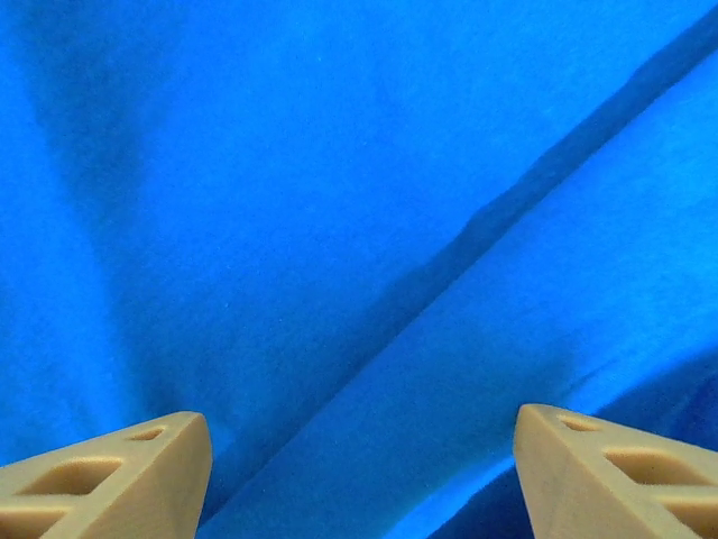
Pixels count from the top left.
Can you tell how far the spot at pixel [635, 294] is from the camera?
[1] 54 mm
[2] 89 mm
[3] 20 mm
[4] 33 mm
[2] 89 mm

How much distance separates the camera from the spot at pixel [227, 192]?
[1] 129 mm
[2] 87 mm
[2] 87 mm

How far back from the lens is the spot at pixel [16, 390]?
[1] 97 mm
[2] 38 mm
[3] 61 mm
[1] 97 mm

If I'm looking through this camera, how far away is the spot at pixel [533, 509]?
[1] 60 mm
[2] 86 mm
[2] 86 mm

